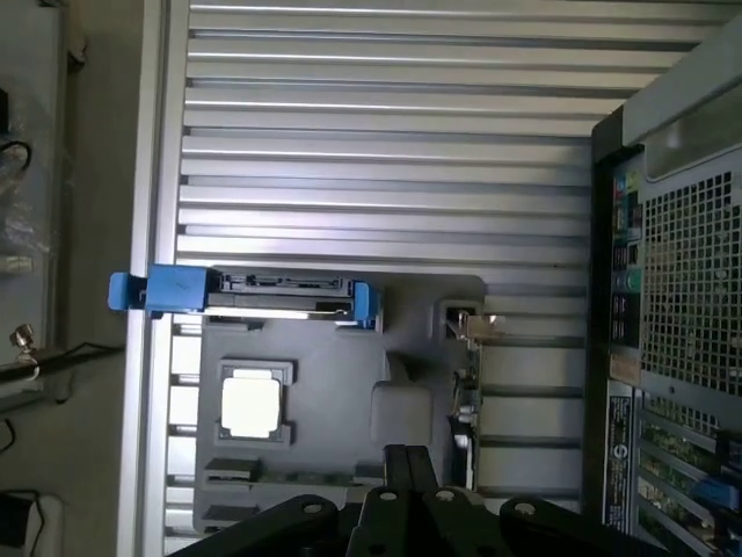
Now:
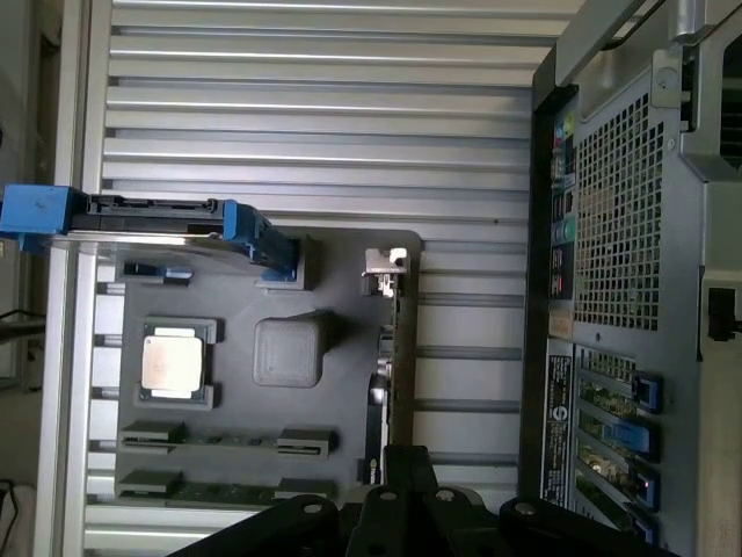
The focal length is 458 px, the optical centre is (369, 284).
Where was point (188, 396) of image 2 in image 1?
[266, 435]
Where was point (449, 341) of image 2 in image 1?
[510, 380]
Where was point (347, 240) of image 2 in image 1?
[415, 286]
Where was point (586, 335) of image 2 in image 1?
[656, 386]
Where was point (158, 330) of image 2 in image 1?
[236, 372]
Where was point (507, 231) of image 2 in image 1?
[566, 275]
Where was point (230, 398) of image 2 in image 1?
[303, 436]
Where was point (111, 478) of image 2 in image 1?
[189, 512]
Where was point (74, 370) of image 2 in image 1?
[151, 408]
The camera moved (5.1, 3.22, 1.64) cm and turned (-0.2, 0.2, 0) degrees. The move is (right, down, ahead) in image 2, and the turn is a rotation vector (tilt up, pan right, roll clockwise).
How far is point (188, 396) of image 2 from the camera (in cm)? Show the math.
Match in image 1: (266, 435)
Lens distortion: small
With the camera's turn undone = (266, 435) rotated by (0.2, -0.2, 0) degrees = (264, 433)
Disparity in x = 264 − 188 = 76 px
Pixels from centre = 264 − 369 = -105 px
Depth = (focal length × move right − pixels from centre × move ahead) / disparity = (458 × 5.1 − (-105) × 1.64) / 76 = (2335.8 − (-172.2)) / 76 = 2508 / 76 = 33.0 cm
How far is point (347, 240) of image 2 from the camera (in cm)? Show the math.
Match in image 1: (415, 286)
Lens distortion: small
With the camera's turn undone = (415, 286) rotated by (0.2, -0.2, 0) degrees = (413, 284)
Disparity in x = 413 − 347 = 66 px
Pixels from centre = 413 − 369 = 44 px
Depth = (focal length × move right − pixels from centre × move ahead) / disparity = (458 × 5.1 − 44 × 1.64) / 66 = (2335.8 − 72.16) / 66 = 2263.64 / 66 = 34.3 cm
